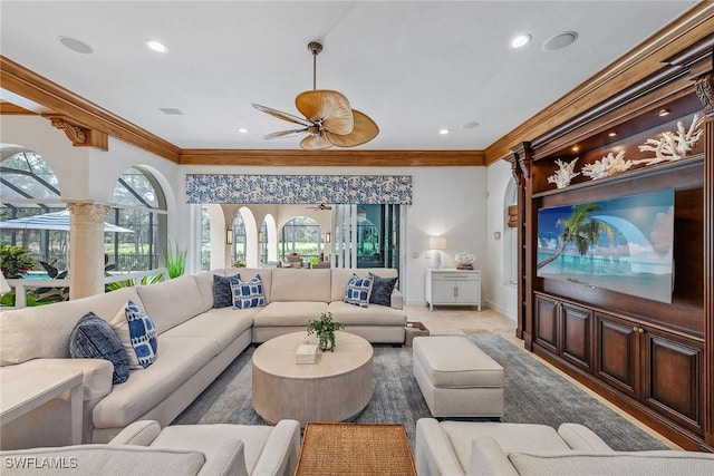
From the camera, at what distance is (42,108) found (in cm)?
340

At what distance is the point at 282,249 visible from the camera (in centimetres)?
992

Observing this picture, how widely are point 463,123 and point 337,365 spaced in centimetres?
367

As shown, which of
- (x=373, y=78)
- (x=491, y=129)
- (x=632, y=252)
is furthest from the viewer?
(x=491, y=129)

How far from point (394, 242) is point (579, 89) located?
379 centimetres

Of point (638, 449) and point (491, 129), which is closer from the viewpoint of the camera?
point (638, 449)

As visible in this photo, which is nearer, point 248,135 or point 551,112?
point 551,112

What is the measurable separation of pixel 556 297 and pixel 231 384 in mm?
3399

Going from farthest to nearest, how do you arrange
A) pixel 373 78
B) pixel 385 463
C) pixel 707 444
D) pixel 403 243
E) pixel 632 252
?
pixel 403 243 → pixel 373 78 → pixel 632 252 → pixel 707 444 → pixel 385 463

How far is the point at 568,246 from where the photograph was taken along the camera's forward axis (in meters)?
3.21

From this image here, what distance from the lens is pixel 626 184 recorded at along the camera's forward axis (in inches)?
109

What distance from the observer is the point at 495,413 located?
224cm

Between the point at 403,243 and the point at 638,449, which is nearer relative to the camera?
the point at 638,449

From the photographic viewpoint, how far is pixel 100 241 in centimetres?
409

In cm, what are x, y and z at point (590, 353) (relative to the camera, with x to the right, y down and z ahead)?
(211, 105, 282)

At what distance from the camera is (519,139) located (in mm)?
4656

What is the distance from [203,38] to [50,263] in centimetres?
401

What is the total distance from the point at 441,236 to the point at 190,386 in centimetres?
472

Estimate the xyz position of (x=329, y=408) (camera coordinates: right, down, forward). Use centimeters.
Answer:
(-19, 117, 214)

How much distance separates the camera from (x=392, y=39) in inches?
97.5

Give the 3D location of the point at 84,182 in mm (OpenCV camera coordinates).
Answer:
(-3398, -695, 3889)

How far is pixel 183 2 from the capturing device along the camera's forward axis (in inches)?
81.5

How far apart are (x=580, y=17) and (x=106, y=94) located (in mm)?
4588
